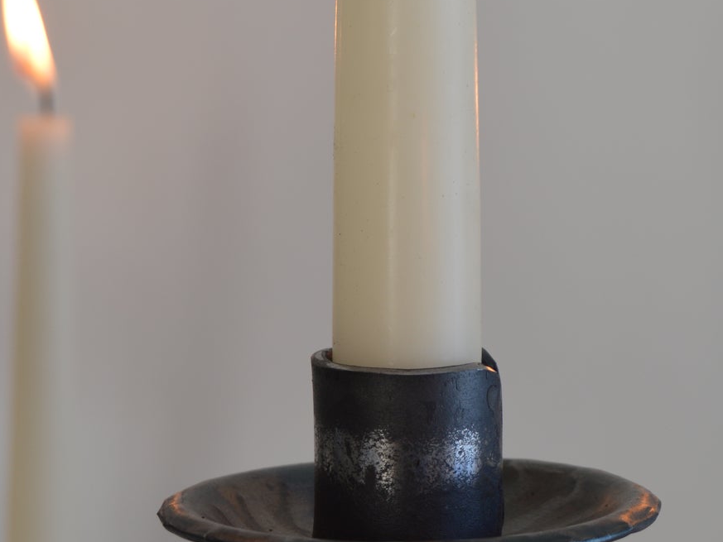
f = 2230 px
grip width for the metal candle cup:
1 inch
